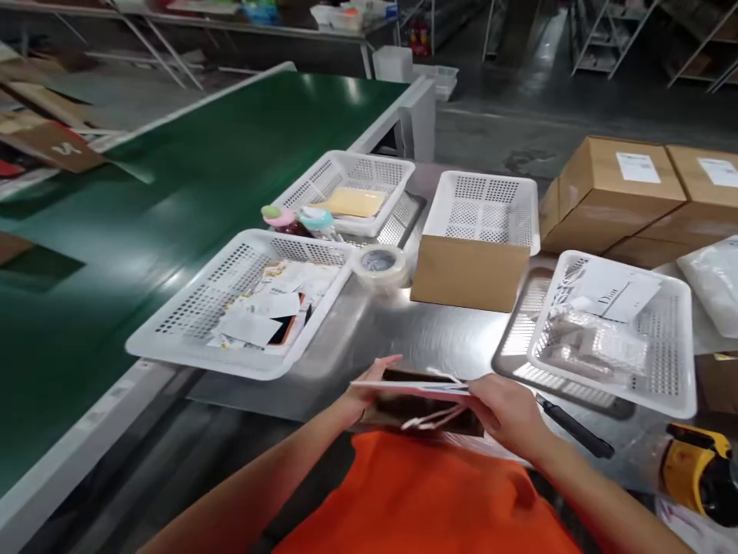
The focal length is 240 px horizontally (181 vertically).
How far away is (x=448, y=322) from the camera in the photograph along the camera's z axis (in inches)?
22.97

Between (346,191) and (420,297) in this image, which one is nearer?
(420,297)

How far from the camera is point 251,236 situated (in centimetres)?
74.6

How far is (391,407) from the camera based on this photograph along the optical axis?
1.661 feet

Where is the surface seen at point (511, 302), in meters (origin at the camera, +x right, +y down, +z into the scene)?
(0.358, 0.088, 0.553)

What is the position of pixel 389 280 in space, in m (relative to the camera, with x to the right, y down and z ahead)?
(0.051, 0.011, 0.602)

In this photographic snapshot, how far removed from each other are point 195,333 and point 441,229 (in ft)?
2.326

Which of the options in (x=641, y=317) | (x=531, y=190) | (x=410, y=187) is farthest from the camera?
(x=410, y=187)

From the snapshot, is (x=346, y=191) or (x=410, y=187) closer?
(x=346, y=191)

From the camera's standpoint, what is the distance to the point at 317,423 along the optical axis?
348 millimetres

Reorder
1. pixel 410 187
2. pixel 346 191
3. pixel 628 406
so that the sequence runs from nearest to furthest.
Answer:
pixel 628 406
pixel 346 191
pixel 410 187

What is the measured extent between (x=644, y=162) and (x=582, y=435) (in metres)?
0.773

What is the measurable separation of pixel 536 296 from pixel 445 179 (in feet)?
1.860

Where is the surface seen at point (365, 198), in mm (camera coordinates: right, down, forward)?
(-6, -359, 888)

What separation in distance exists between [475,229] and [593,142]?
1.288ft

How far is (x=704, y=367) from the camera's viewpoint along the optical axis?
35.0 cm

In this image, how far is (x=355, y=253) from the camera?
2.041ft

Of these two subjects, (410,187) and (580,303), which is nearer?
(580,303)

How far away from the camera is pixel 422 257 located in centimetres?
61.1

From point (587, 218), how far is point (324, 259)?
71.8 cm

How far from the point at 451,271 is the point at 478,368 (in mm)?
308

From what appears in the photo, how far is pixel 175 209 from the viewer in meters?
0.921

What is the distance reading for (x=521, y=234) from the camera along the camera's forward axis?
67.0 cm
